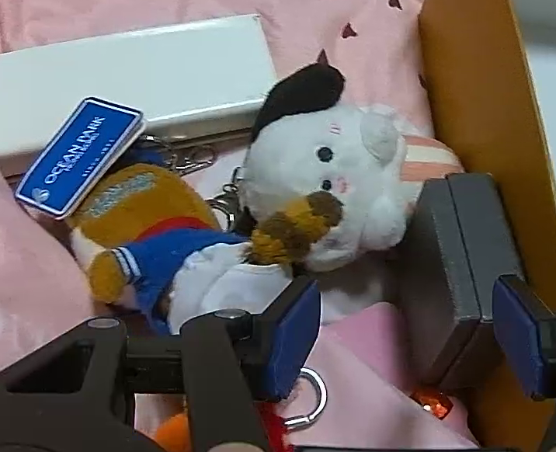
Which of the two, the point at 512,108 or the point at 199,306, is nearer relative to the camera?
the point at 199,306

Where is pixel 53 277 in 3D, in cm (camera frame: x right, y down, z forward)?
(-8.6, 2.1, 21.0)

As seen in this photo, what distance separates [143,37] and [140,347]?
0.210 meters

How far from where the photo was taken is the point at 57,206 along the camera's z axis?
0.227 metres

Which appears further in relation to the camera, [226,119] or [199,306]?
[226,119]

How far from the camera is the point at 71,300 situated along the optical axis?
21.1 cm

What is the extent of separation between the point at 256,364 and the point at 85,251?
0.141m

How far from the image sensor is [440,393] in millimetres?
259

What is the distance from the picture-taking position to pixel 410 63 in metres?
0.336

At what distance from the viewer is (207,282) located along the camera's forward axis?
190 mm

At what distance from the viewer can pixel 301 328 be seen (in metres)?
0.123

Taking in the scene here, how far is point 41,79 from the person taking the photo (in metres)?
0.255

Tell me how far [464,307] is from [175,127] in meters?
0.149

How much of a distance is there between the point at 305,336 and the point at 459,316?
10.7 cm

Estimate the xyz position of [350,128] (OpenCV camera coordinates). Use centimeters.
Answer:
(3.2, -4.3, 25.3)

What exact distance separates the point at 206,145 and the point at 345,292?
0.097 m

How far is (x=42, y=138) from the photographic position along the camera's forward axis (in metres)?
0.245

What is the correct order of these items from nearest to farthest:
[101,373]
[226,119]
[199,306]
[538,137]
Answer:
[101,373], [199,306], [538,137], [226,119]

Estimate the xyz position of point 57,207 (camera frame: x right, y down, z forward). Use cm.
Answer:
(-9.2, -0.5, 22.8)

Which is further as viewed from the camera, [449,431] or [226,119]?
[226,119]

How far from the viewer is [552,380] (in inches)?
3.64

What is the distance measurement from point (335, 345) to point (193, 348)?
15.6 cm

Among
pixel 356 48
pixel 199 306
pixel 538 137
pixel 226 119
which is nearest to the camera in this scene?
pixel 199 306
